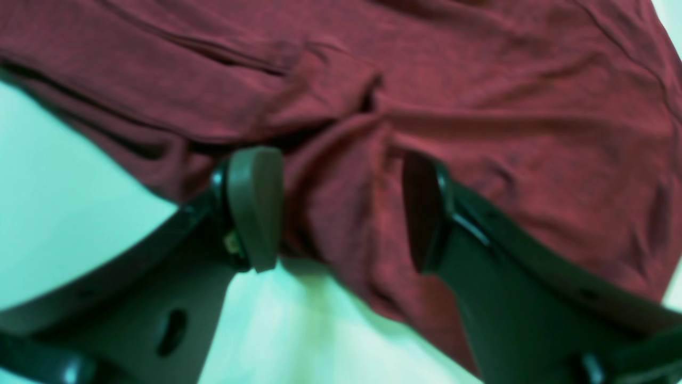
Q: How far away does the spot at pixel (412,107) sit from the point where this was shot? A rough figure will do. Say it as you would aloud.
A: Seventeen centimetres.
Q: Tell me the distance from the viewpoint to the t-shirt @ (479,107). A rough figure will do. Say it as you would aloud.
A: Eighteen centimetres.
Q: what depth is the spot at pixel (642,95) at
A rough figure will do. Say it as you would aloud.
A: Nineteen centimetres.
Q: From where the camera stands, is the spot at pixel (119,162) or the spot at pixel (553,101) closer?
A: The spot at pixel (119,162).
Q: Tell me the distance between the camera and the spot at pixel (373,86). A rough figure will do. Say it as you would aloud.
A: Eighteen centimetres.
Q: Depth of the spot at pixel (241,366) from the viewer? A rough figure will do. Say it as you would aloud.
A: Thirteen centimetres.
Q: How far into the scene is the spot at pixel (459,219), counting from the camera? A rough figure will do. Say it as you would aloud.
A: Eight centimetres.
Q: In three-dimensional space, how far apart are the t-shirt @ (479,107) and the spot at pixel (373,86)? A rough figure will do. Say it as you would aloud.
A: Seven centimetres.
